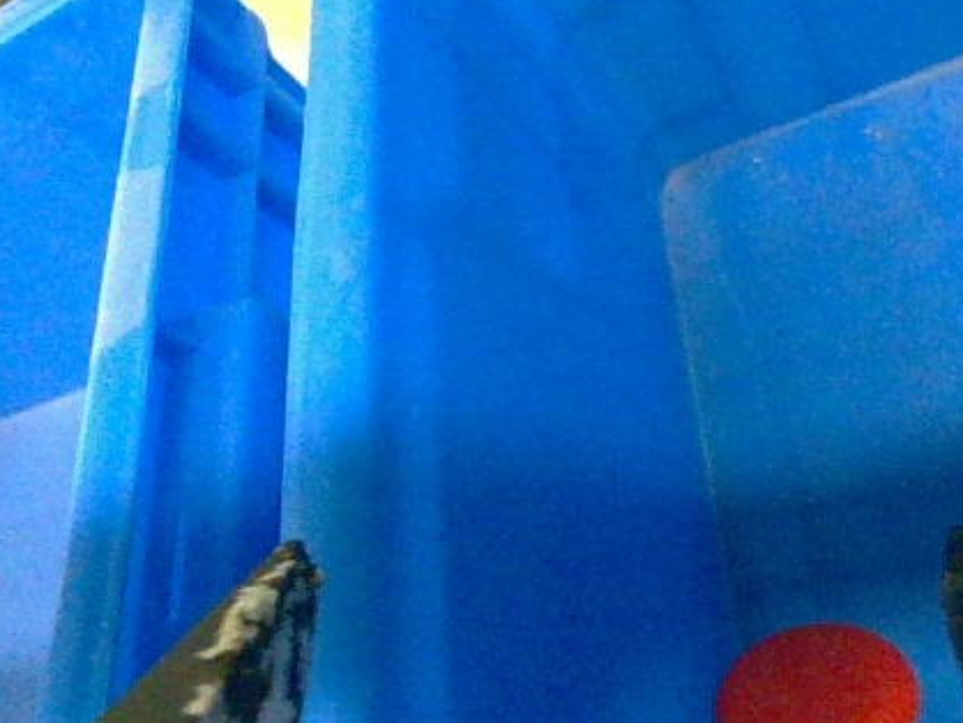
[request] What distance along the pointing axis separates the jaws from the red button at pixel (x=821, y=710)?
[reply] Estimated 1.0 cm.
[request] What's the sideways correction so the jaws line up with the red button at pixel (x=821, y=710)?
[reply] 2.8 cm to the right, roughly.
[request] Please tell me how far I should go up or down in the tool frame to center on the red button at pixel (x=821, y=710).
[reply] Move the gripper 3.6 cm down.
